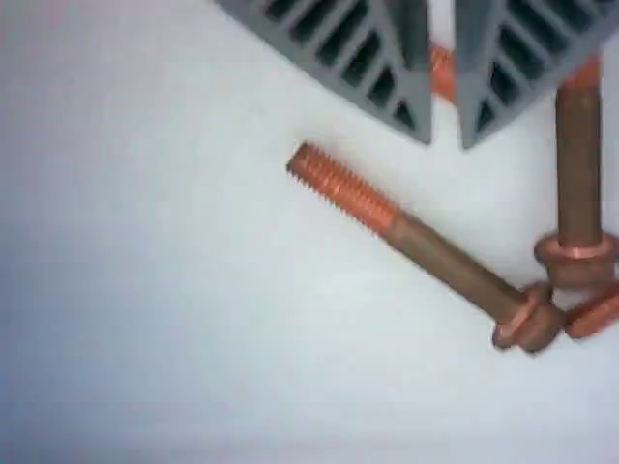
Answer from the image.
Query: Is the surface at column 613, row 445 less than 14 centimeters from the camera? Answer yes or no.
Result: No.
